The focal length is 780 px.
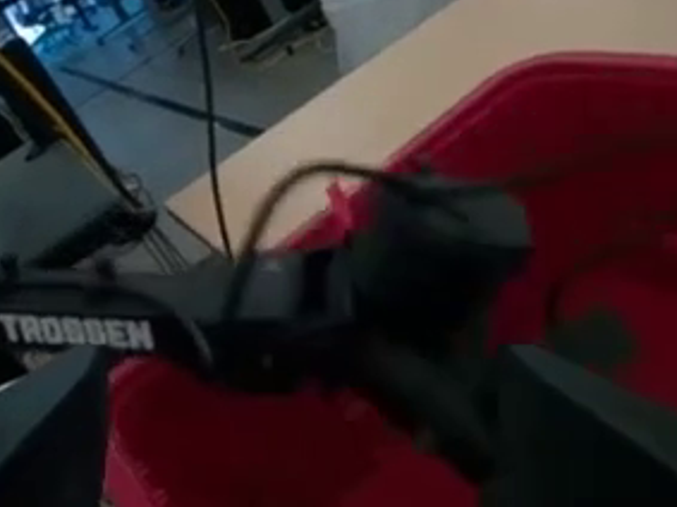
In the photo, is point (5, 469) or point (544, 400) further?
point (544, 400)

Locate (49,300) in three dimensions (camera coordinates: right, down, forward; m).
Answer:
(-0.164, 0.027, 0.422)

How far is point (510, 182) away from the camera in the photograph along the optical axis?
2.002 feet

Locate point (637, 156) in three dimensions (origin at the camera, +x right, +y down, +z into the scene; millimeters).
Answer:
(203, -67, 564)

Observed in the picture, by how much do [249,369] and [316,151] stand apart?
75.2cm

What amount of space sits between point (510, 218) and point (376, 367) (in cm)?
10.1

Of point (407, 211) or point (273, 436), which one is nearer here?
point (407, 211)

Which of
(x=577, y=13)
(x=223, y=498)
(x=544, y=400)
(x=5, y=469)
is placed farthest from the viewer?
(x=577, y=13)

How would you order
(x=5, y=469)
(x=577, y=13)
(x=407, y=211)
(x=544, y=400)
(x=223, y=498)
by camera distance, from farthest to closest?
1. (x=577, y=13)
2. (x=223, y=498)
3. (x=407, y=211)
4. (x=544, y=400)
5. (x=5, y=469)

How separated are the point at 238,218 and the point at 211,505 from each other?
1.933 feet

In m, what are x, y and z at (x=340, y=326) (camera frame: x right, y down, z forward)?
(0.000, 0.036, 0.390)

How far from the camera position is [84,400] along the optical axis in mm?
88

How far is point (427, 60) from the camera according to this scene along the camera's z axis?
123.3 centimetres

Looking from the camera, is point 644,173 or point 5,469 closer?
point 5,469

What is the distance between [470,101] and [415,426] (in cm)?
27.8

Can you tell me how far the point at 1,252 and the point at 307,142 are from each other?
47.8cm

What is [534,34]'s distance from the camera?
1140mm

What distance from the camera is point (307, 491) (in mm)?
585

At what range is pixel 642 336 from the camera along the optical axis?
610 mm

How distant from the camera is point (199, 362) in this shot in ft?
1.372

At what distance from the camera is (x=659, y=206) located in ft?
1.900

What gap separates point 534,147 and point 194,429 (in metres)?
0.330

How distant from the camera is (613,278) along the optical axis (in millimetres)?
662
